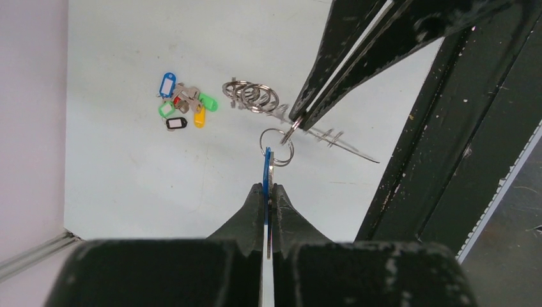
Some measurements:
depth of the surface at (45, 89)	597 mm
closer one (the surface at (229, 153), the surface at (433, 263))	the surface at (433, 263)
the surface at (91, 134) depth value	634 mm
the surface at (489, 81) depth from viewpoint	353 mm
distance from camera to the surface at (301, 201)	488 mm
